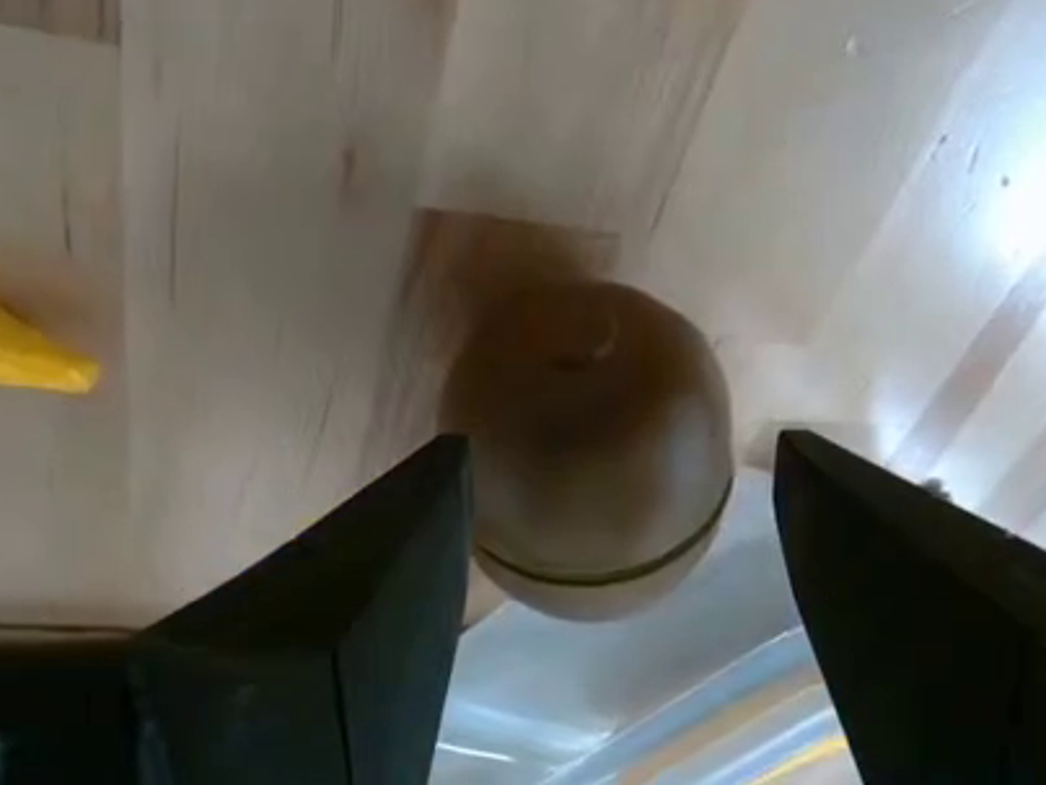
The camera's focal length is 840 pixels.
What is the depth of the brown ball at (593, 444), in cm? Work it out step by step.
Physical size ≈ 5.3 cm
Opposite edges: (551, 286), (637, 606)
Size in pixels = √((637 - 551)² + (606 - 286)²) = 331 px
Distance = focal length · physical size / size in pixels = 840 · 5.3 / 331 = 13.5 cm
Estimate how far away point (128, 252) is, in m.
0.136
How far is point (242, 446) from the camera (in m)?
0.169
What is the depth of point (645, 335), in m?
0.131
